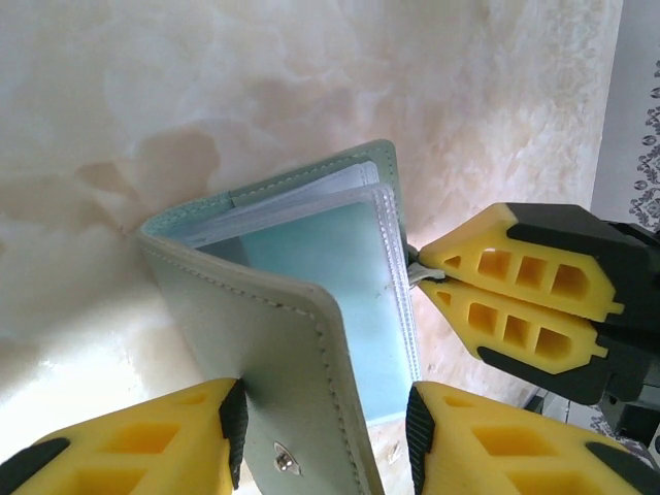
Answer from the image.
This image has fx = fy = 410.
**Question:** In the gripper's camera frame: up or down to point at the wallet seen at (337, 361)? Reply in plain English.
**Answer:** It has to go up to point at the wallet seen at (337, 361).

**Question:** the depth at the wallet seen at (337, 361) in millimeters? Reply in plain English.
**Answer:** Somewhere near 69 mm.

**Question:** How far left or right of the fingertips is the wallet seen at (337, 361) in millimeters? Reply in plain English.
**Answer:** That's 2 mm to the right.

